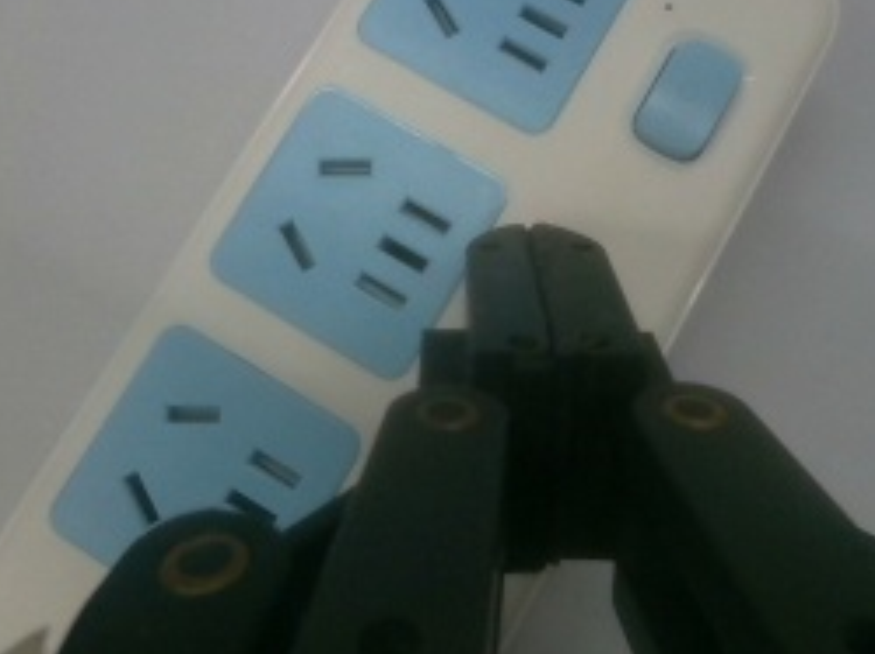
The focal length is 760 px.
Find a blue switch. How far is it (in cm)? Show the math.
Position in the image: (691, 103)
Edge pixels: (658, 153), (718, 46)
Size in the image = √((718 − 658)² + (153 − 46)²) = 123 px
Real size ≈ 1.9 cm
Depth = focal length × real size ÷ size in the image = 760 × 1.9 ÷ 123 = 11.7 cm
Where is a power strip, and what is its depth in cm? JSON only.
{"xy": [544, 82], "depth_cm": 11.5}
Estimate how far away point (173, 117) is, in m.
0.147
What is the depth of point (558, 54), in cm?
11.5
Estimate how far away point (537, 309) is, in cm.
8.0
